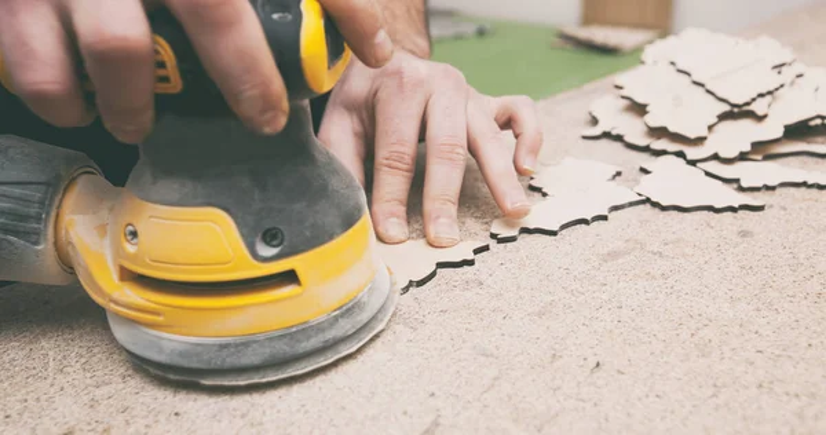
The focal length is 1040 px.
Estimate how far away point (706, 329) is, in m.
0.452
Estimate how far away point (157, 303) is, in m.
0.428
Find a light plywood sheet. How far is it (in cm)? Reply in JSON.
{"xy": [724, 62], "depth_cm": 70.1}
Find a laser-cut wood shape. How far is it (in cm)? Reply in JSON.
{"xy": [683, 99], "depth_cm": 66.9}
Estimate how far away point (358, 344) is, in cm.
44.4
